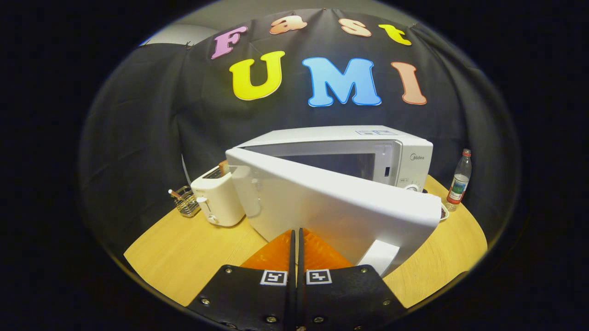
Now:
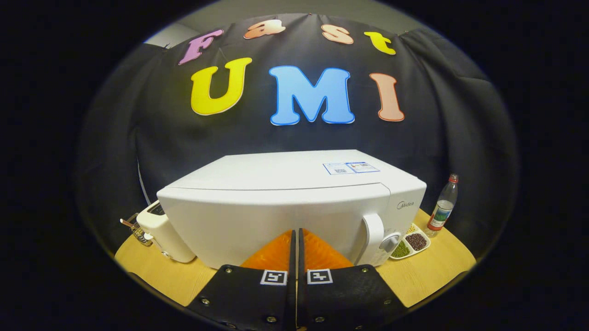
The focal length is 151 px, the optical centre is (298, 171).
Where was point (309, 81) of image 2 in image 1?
[338, 69]
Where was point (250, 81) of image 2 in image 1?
[285, 70]
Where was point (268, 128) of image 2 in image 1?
[306, 110]
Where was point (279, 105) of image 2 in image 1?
[315, 90]
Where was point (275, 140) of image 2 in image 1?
[313, 120]
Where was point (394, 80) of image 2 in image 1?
[413, 68]
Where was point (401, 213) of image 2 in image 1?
[414, 164]
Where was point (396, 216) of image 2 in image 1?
[411, 167]
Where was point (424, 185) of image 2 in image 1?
[431, 144]
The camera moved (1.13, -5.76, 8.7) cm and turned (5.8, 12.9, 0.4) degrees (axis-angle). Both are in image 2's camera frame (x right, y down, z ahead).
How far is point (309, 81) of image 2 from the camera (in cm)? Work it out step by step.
In image 1: (338, 69)
Lens distortion: too large to triangulate
Estimated depth ≈ 50.5 cm
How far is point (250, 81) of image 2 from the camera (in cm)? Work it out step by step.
In image 1: (285, 70)
Lens distortion: too large to triangulate
Estimated depth ≈ 49.1 cm
